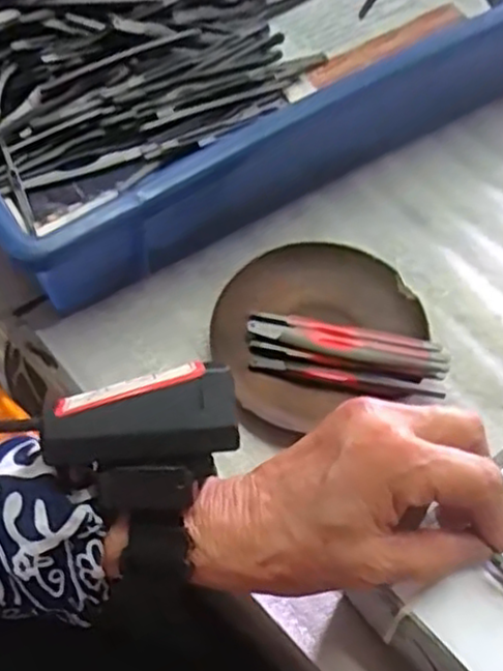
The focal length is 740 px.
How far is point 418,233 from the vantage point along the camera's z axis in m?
0.466

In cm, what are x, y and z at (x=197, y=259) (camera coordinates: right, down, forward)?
(-3.2, -4.0, 45.0)

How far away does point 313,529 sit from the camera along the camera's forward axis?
259 millimetres

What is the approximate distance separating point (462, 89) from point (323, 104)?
11.7 centimetres

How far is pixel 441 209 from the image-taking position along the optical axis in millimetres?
477

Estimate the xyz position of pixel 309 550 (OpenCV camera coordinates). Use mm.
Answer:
(21, 79, 259)

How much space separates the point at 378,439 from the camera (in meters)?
0.264

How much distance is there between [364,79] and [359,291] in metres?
0.105

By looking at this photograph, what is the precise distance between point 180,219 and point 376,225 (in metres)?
0.126

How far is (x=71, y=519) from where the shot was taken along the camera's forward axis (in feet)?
0.833

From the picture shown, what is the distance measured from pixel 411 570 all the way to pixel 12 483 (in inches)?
6.12

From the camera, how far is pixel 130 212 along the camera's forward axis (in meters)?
0.377

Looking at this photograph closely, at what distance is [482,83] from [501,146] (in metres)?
0.038

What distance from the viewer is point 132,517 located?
261mm

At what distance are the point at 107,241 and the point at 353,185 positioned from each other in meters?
0.171

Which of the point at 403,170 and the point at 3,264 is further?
the point at 403,170

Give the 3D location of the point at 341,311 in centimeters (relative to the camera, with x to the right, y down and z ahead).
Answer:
(5.0, -1.0, 43.0)

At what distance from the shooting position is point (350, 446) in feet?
0.869

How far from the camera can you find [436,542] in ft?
0.917
